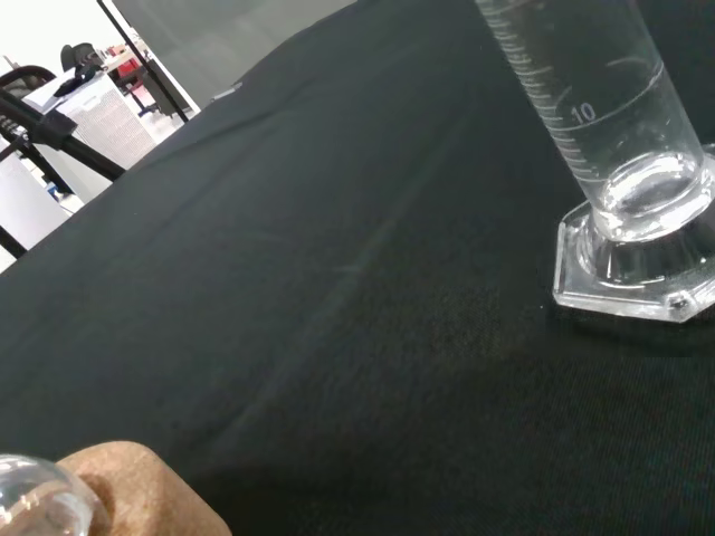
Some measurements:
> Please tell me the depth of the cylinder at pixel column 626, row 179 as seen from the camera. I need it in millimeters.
163 mm.
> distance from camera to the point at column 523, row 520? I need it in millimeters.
134 mm.
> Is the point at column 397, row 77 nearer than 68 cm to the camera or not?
Yes.
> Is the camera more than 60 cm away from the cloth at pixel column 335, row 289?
No.
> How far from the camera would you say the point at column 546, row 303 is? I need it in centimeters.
18.3 cm.
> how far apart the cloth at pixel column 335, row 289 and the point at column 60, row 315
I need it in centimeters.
24.0 cm.
